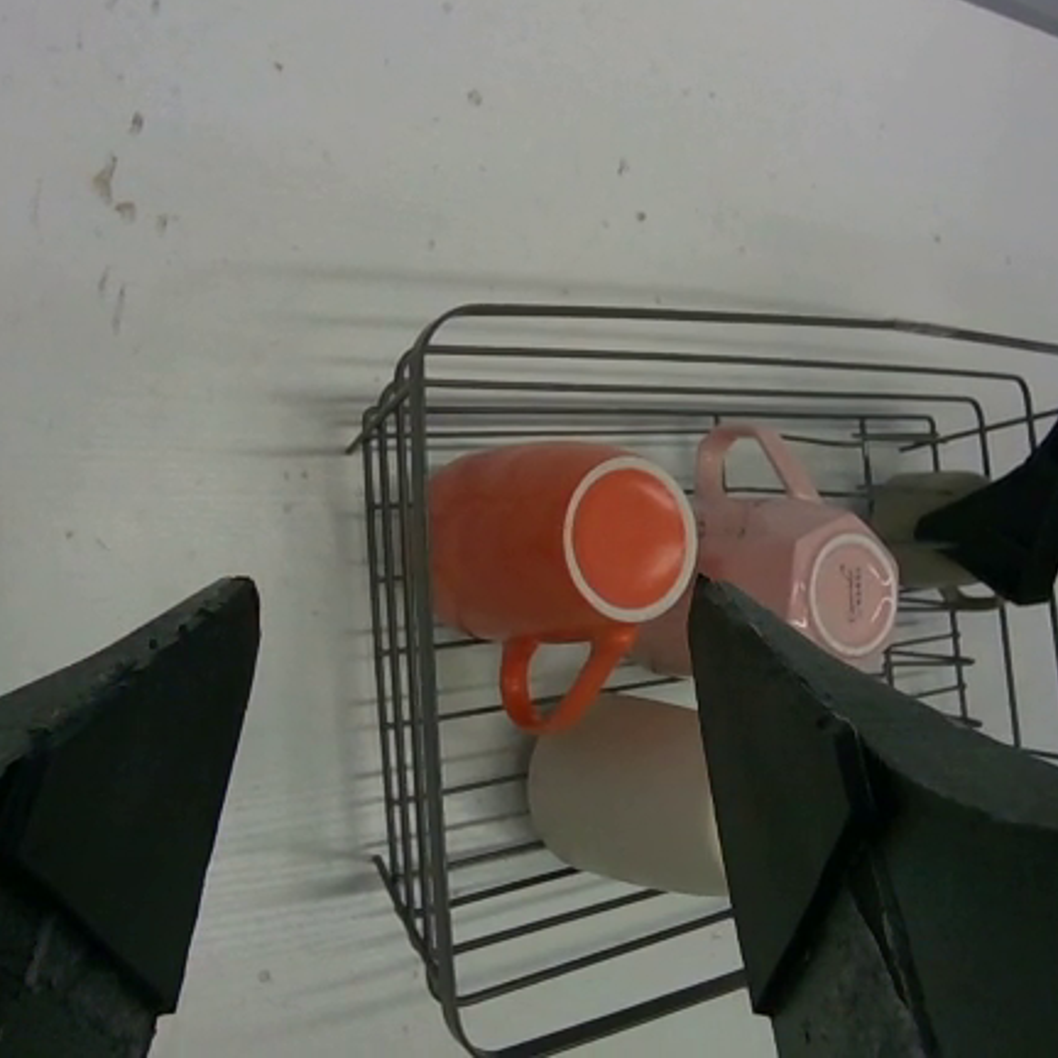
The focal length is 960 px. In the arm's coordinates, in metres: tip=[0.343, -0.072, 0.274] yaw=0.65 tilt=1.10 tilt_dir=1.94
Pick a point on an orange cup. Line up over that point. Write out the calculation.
Orange cup: pixel (564, 542)
Where the gripper would land: (169, 651)
Error right in the image ≈ 0.102 m
Error up in the image ≈ 0.035 m
Image right, in the arm's axes = (cos(yaw), sin(yaw)) = (cos(0.65), sin(0.65)) = (0.796, 0.605)
Image up, in the arm's axes = (-sin(yaw), cos(yaw)) = (-0.605, 0.796)
Move = error right * image right + error up * image up = 0.102 * (0.796, 0.605) + 0.035 * (-0.605, 0.796) = (0.060, 0.090) m
Goal = tip + move = (0.343, -0.072) + (0.060, 0.090) = (0.403, 0.018) m
Distance to move = sqrt(0.060^2 + 0.090^2) = 0.108 m
Lined up already (within 0.02 m)? 0.108 >= 0.02, so no
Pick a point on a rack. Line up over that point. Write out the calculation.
Rack: pixel (547, 958)
Where the gripper would land: (169, 651)
Error right in the image ≈ 0.176 m
Error up in the image ≈ -0.139 m
Image right, in the arm's axes = (cos(yaw), sin(yaw)) = (cos(0.65), sin(0.65)) = (0.796, 0.605)
Image up, in the arm's axes = (-sin(yaw), cos(yaw)) = (-0.605, 0.796)
Move = error right * image right + error up * image up = 0.176 * (0.796, 0.605) + (-0.139) * (-0.605, 0.796) = (0.224, -0.004) m
Goal = tip + move = (0.343, -0.072) + (0.224, -0.004) = (0.567, -0.076) m
Distance to move = sqrt(0.224^2 + (-0.004)^2) = 0.224 m
Lined up already (within 0.02 m)? 0.224 >= 0.02, so no
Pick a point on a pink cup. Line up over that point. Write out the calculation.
Pink cup: pixel (799, 554)
Where the gripper would land: (169, 651)
Error right in the image ≈ 0.202 m
Error up in the image ≈ 0.035 m
Image right, in the arm's axes = (cos(yaw), sin(yaw)) = (cos(0.65), sin(0.65)) = (0.796, 0.605)
Image up, in the arm's axes = (-sin(yaw), cos(yaw)) = (-0.605, 0.796)
Move = error right * image right + error up * image up = 0.202 * (0.796, 0.605) + 0.035 * (-0.605, 0.796) = (0.140, 0.150) m
Goal = tip + move = (0.343, -0.072) + (0.140, 0.150) = (0.483, 0.078) m
Distance to move = sqrt(0.140^2 + 0.150^2) = 0.205 m
Lined up already (within 0.02 m)? 0.205 >= 0.02, so no
